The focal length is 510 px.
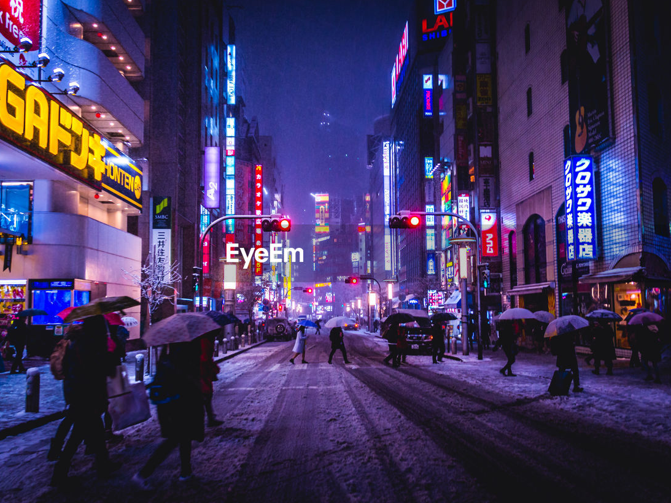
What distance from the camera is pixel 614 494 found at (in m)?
5.14

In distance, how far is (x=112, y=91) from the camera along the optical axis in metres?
26.0

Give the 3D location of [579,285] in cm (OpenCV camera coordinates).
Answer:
(1128, 158, 2381)

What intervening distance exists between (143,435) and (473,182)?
35634 mm

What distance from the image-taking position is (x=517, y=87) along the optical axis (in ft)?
107

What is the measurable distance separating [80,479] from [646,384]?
13.4 metres

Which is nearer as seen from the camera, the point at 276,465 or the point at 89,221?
the point at 276,465

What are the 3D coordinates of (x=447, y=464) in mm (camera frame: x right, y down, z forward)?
(1365, 2590, 6232)

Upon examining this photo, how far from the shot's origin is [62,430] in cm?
627

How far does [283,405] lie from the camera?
35.5 feet

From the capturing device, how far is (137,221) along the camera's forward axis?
37097 mm

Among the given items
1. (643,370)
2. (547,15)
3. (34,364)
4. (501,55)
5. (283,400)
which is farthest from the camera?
(501,55)

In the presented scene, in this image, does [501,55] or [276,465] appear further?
[501,55]

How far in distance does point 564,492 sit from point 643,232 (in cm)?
1739

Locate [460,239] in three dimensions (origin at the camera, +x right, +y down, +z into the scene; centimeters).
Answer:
(775, -74, 3181)

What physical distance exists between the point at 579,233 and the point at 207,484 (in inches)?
807

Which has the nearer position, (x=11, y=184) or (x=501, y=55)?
(x=11, y=184)

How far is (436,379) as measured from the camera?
606 inches

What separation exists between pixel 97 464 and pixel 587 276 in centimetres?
2151

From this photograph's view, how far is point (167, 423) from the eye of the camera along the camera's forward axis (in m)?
5.41

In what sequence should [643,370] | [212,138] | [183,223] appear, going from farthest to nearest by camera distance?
[212,138] → [183,223] → [643,370]

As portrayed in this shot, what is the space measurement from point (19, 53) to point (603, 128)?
881 inches

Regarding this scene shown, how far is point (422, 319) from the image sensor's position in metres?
26.7
